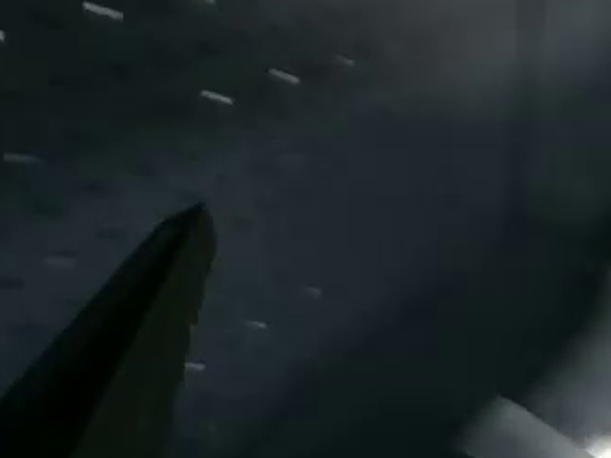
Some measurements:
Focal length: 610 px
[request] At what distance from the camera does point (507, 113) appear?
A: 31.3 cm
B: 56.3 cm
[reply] B
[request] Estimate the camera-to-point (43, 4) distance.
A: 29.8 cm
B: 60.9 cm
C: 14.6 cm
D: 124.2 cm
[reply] A
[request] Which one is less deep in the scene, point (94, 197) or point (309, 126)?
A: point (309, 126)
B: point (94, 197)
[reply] B
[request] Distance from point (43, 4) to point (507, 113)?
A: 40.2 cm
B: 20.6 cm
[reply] A
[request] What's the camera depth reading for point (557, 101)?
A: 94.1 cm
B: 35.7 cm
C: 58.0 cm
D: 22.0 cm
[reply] C
